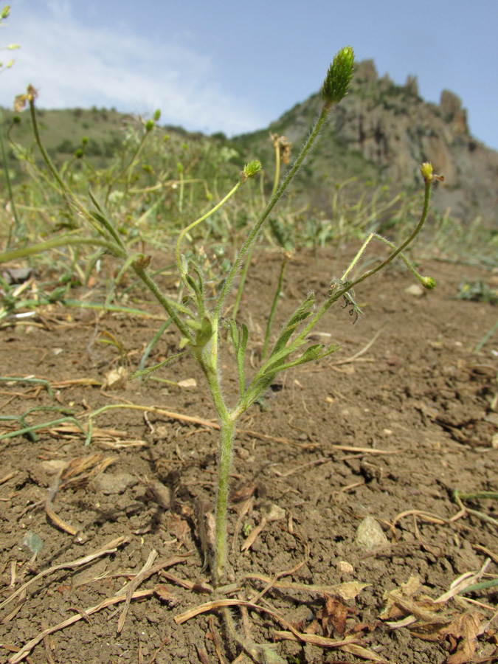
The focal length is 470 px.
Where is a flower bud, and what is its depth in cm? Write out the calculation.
Location: (339, 77)
Edge pixels: (329, 103), (350, 46)
Span in pixels = √((350 - 329)² + (103 - 46)²) = 61 px
Actual span ≈ 1.2 cm
Depth = focal length × actual span / span in pixels = 470 × 1.2 / 61 = 9.2 cm
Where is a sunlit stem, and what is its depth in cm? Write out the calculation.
Location: (270, 206)
Edge pixels: (215, 314), (329, 105)
Span in pixels = √((329 - 215)² + (314 - 105)²) = 238 px
Actual span ≈ 5.1 cm
Depth = focal length × actual span / span in pixels = 470 × 5.1 / 238 = 10.1 cm
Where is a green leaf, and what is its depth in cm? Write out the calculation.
Location: (294, 323)
Edge pixels: (270, 358), (314, 294)
Span in pixels = √((314 - 270)² + (358 - 294)²) = 78 px
Actual span ≈ 1.9 cm
Depth = focal length × actual span / span in pixels = 470 × 1.9 / 78 = 11.4 cm
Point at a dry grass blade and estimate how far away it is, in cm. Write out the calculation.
Location: (313, 639)
Edge pixels: (273, 633), (384, 659)
Span in pixels = √((384 - 273)² + (659 - 633)²) = 114 px
Actual span ≈ 2.8 cm
Depth = focal length × actual span / span in pixels = 470 × 2.8 / 114 = 11.5 cm
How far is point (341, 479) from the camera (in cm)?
15.8
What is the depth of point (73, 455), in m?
0.150
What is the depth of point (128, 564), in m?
0.124
